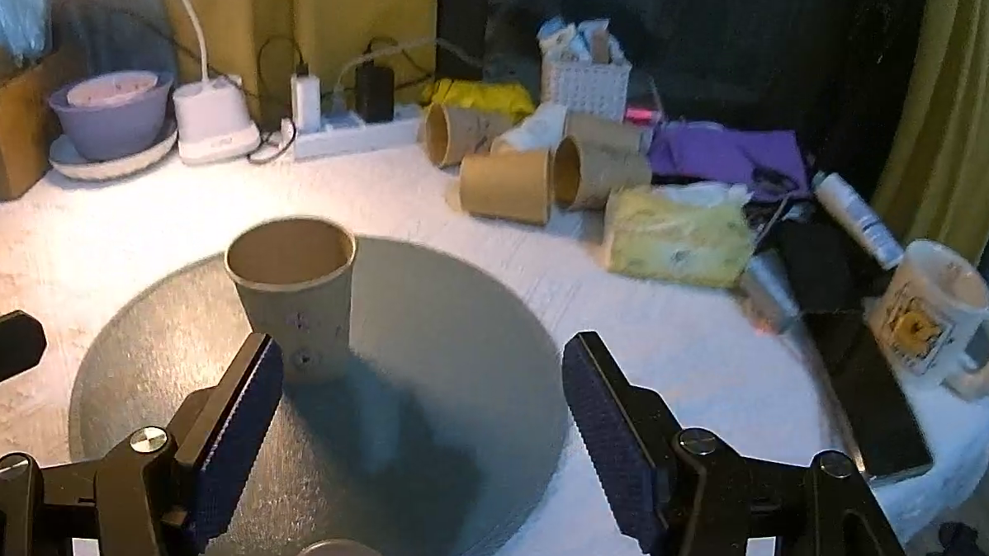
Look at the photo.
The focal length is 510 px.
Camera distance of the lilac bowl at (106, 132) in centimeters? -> roughly 49.6 cm
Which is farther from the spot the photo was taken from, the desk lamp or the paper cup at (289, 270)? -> the desk lamp
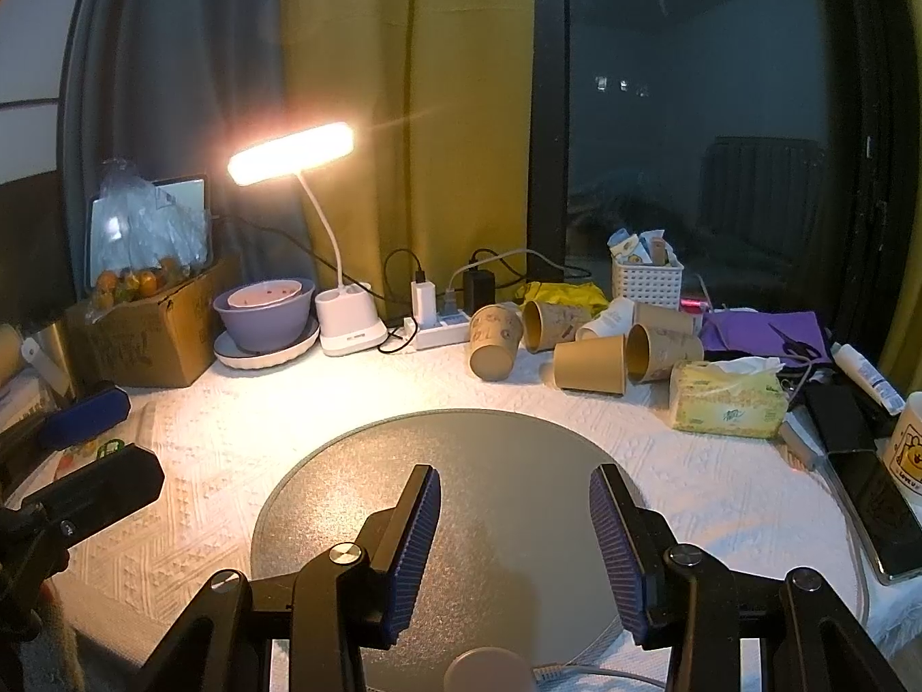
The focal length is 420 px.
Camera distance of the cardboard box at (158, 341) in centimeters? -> roughly 41.7 cm
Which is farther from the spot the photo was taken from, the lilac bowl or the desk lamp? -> the desk lamp
